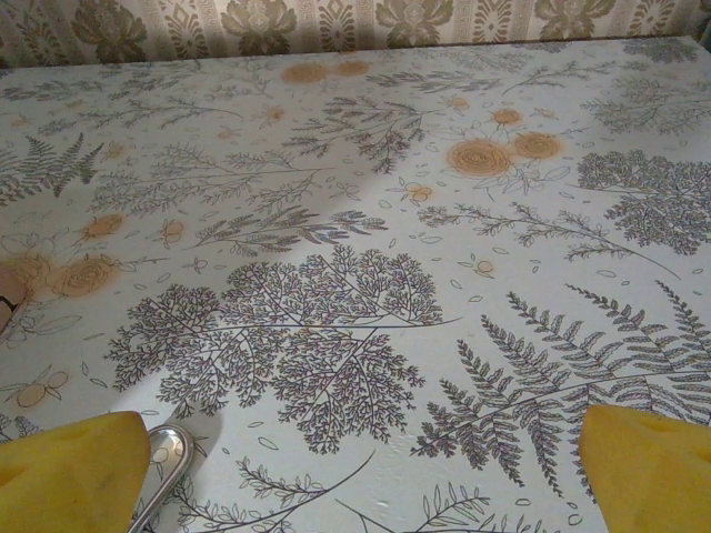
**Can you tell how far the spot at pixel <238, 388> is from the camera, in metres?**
0.184

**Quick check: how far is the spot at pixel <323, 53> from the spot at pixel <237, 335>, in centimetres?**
29.9

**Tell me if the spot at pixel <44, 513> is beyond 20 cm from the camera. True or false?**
false

